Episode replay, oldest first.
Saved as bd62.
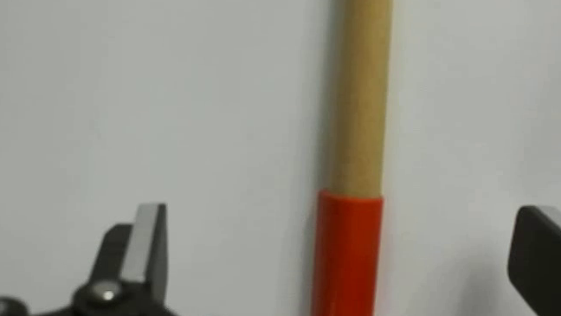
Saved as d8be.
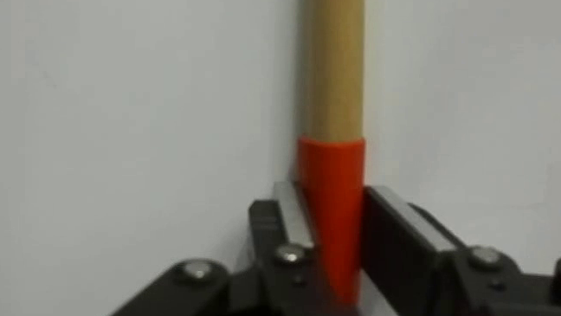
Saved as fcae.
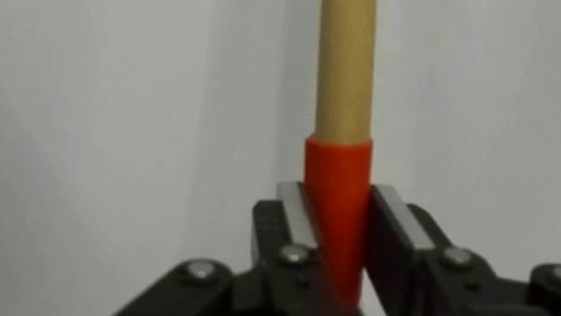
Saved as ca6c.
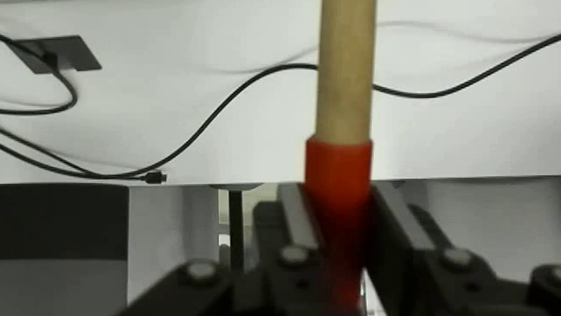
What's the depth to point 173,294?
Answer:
about 11.4 centimeters
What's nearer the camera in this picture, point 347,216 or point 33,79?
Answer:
point 347,216
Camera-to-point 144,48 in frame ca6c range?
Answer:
about 59.5 centimeters
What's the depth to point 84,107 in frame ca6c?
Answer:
about 72.7 centimeters
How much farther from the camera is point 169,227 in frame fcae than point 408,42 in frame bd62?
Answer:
9.7 centimeters
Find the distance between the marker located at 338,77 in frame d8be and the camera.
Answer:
about 16.1 centimeters
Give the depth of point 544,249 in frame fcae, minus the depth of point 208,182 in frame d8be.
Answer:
8.7 centimeters
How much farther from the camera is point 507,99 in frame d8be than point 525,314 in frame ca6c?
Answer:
7.1 centimeters
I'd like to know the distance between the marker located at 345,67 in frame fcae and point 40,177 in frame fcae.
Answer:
about 17.0 centimeters
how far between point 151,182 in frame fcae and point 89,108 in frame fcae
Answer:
about 4.1 centimeters
